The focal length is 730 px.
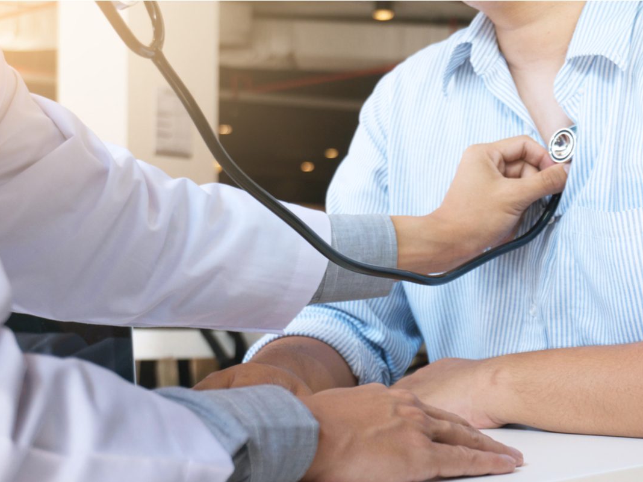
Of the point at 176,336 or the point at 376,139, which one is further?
the point at 176,336

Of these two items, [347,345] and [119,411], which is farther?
[347,345]

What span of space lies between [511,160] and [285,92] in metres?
6.54

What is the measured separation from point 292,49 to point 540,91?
5.25 meters

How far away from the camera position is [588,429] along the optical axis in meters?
0.77

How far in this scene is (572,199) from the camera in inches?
38.0

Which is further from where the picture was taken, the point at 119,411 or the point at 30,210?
the point at 30,210

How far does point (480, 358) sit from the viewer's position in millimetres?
987

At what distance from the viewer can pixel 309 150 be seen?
9.36 m

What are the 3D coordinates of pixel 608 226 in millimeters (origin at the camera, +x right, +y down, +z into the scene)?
(357, -18, 912)

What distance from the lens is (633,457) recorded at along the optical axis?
2.06 ft

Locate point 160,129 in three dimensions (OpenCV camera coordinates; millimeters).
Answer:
(-612, -423, 2767)

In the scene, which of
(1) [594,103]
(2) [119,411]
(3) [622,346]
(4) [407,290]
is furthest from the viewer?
(4) [407,290]

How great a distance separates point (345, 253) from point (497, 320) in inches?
10.6

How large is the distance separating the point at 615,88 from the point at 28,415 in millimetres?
830

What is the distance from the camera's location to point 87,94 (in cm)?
271

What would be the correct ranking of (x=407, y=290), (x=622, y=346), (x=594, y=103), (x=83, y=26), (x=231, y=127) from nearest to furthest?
1. (x=622, y=346)
2. (x=594, y=103)
3. (x=407, y=290)
4. (x=83, y=26)
5. (x=231, y=127)

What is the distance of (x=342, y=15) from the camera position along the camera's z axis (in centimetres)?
563

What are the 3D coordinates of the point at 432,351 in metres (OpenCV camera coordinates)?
(0.18, 0.17, 1.16)

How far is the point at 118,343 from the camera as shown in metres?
0.97

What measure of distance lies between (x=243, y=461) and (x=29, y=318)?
52 centimetres

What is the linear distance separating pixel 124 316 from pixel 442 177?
20.9 inches

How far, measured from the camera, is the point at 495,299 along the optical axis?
1038 millimetres
